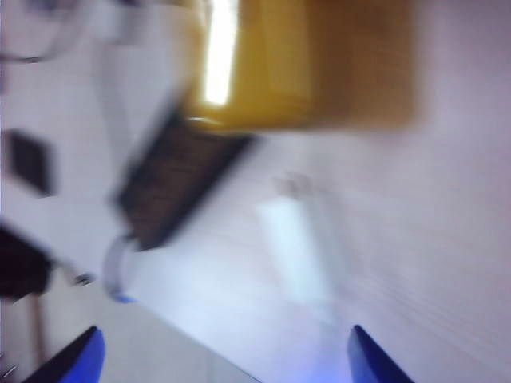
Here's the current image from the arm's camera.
- From the camera's view, the white charger is on which side of the power strip: left or right?
- Right.
- Reading this image like a line of Arabic text, which would you reach first, the white charger or the power strip?
- The white charger.
- Suppose the image is rotated 180 degrees. Which of the power strip or the white charger would end up nearer the top edge?
- The white charger.
